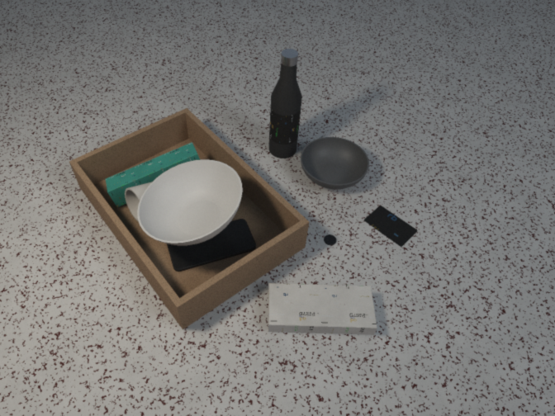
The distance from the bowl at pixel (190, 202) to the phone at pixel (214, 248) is 9.1 cm.
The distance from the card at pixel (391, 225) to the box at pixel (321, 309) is 24.0 cm.
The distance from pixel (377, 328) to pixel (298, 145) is 43.6 cm.
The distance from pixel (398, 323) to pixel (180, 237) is 38.2 cm.
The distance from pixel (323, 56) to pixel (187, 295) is 80.7 cm.
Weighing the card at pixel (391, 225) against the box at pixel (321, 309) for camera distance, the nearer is the box.
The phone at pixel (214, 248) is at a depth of 82.4 cm.
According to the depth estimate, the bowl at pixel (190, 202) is 82.5 cm from the camera.
